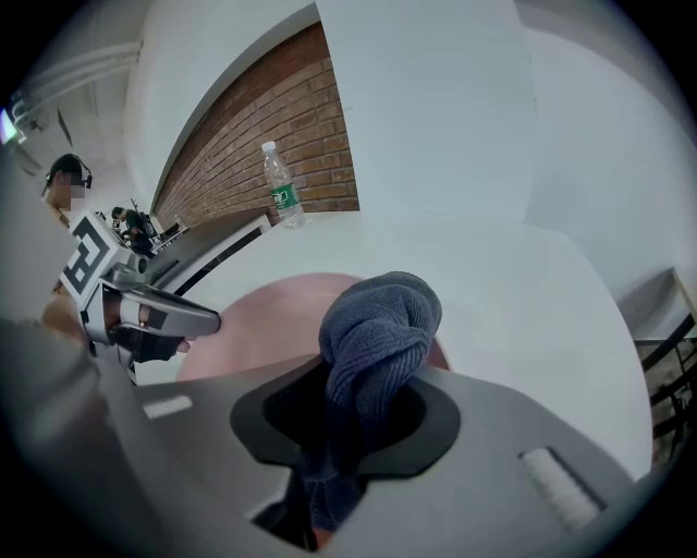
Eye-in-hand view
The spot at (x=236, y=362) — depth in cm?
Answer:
15.5 centimeters
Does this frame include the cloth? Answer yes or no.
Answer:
yes
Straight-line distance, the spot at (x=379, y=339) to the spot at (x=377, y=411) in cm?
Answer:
3.8 centimeters
